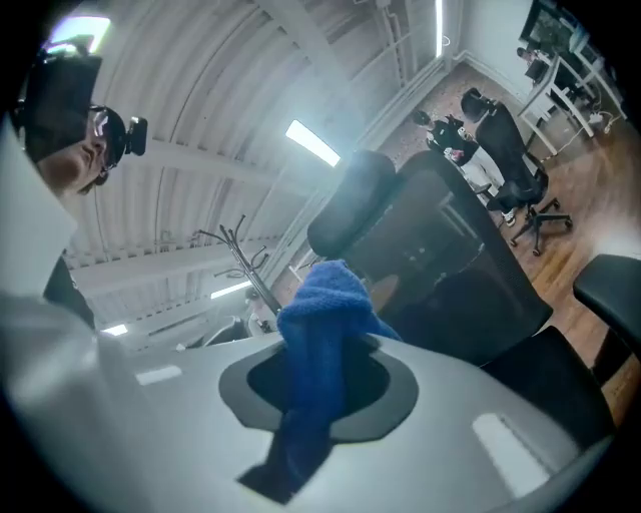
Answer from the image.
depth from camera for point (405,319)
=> Around 33.1 cm.
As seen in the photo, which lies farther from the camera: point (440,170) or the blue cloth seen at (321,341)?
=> point (440,170)
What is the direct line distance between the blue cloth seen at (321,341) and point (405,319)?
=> Just about 34.6 cm.
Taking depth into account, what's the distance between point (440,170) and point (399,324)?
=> 38.5 cm or so.
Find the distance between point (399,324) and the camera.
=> Point (399,324) sits about 33.9 cm away.
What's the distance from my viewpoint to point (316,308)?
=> Approximately 8.1 cm.
